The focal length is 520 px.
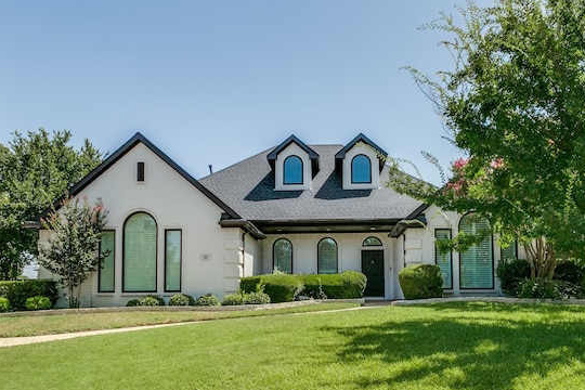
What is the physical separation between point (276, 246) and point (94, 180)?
782cm

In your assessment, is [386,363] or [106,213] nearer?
[386,363]

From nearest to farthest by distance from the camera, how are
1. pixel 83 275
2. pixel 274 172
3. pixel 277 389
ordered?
pixel 277 389, pixel 83 275, pixel 274 172

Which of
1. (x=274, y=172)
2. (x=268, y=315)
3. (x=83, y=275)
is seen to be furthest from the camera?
(x=274, y=172)

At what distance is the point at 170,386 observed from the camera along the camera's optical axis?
7208mm

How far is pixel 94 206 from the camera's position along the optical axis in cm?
1867

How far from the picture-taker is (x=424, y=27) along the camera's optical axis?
10.8 m

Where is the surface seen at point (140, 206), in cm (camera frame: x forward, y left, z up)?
(1879, 545, -41)

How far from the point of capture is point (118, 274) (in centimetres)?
1855

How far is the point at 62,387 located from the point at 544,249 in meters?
15.1

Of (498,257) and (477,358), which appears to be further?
(498,257)

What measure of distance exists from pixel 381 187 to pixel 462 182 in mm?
12283

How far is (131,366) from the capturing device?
27.7 ft

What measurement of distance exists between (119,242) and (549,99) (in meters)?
14.7

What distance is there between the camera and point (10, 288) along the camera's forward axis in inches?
690

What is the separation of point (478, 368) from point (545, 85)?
203 inches

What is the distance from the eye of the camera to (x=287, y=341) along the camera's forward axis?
29.3 feet

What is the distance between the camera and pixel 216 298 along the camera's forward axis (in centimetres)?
1771

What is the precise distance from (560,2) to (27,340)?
12968 millimetres

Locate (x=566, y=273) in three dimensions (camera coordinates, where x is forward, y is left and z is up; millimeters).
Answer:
(17706, -9256, -2659)

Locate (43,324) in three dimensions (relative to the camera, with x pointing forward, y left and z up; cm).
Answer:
(1386, 659, -344)

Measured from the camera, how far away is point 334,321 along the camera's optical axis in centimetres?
1113

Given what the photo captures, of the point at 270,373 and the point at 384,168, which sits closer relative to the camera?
the point at 270,373
